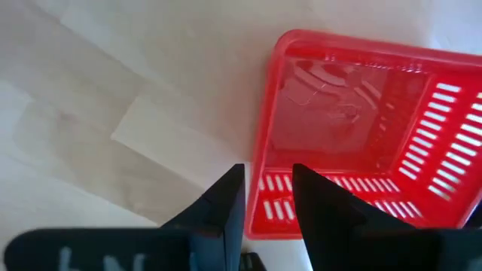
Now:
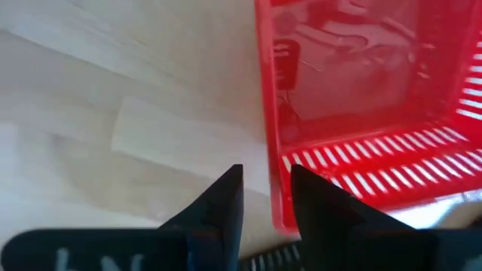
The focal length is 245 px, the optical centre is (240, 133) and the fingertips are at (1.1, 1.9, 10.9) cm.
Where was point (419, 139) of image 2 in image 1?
[368, 184]
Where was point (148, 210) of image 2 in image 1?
[127, 199]
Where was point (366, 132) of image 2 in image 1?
[329, 170]
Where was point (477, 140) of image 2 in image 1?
[408, 194]
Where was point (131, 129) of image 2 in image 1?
[134, 123]
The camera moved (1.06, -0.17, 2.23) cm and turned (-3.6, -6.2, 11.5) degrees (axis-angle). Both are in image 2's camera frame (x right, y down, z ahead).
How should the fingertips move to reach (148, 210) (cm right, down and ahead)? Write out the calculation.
Same point in image 1: (127, 199)
Lens distortion: small
With the camera's turn undone = (127, 199) rotated by (3.6, 6.2, -11.5) degrees = (172, 198)
Shift in x = 172 - 148 = 24 px
Pixels from centre = 172 - 240 = -68 px
Depth = (focal length · move right - pixels from centre · move ahead) / shift = (245 · 1.06 - (-68) · 2.23) / 24 = (259.7 - (-151.64)) / 24 = 411.34 / 24 = 17.1 cm
Right of the camera = (x - centre x) · depth / focal length = (148 - 240) · 17.1 / 245 = -6.4 cm
Down from the camera = (y - centre y) · depth / focal length = (210 - 133) · 17.1 / 245 = 5.4 cm
Offset = (right, down, depth) - fingertips = (-6.4, 5.4, 17.1) - (1.1, 1.9, 10.9) = (-7.5, 3.5, 6.2) cm
Is that point where the fingertips would close? no
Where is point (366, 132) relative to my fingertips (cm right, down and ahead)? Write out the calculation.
Same point in image 1: (329, 170)
Lens distortion: small
With the camera's turn undone = (329, 170) rotated by (3.6, 6.2, -11.5) degrees = (364, 134)
Shift in x = 364 - 366 = -2 px, too small to triangulate
Depth by eye ≈ 15.8 cm
Right of the camera = (x - centre x) · depth / focal length = (366 - 240) · 15.8 / 245 = 8.1 cm
Down from the camera = (y - centre y) · depth / focal length = (132 - 133) · 15.8 / 245 = -0.1 cm
Offset = (right, down, depth) - fingertips = (8.1, -0.1, 15.8) - (1.1, 1.9, 10.9) = (7.0, -2.0, 4.9) cm
Is that point where the fingertips would close? no
